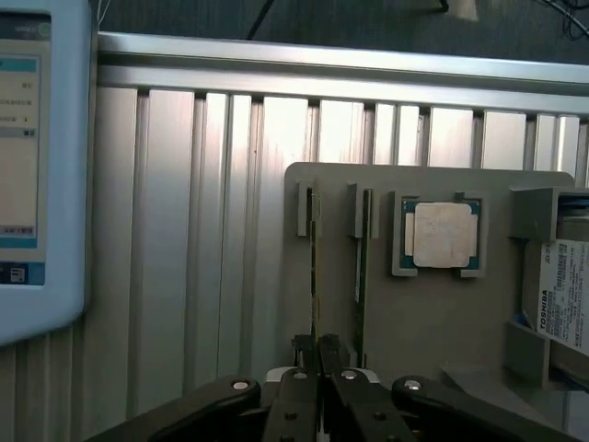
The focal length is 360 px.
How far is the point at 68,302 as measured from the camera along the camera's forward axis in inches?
8.55

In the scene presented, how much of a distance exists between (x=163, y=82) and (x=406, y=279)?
0.218 m

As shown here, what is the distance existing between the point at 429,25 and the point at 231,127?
110.1cm

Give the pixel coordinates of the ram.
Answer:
(313, 267)

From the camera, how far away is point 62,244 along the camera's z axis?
8.56 inches

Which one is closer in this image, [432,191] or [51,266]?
[51,266]

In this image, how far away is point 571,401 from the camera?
0.268 metres

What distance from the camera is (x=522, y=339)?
239 millimetres

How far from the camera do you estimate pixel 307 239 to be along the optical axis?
0.824 feet

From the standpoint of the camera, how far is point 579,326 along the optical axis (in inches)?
7.89

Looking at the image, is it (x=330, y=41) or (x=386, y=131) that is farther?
(x=330, y=41)

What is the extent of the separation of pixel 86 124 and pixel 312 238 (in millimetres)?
158

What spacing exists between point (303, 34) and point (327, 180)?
992 mm

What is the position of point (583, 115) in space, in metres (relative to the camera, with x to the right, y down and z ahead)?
(0.212, -0.081, 0.263)

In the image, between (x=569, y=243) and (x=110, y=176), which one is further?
(x=110, y=176)

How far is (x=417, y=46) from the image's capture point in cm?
109.3

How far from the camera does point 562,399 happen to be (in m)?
0.267

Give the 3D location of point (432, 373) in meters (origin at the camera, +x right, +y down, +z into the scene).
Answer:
(0.099, 0.105, 0.256)
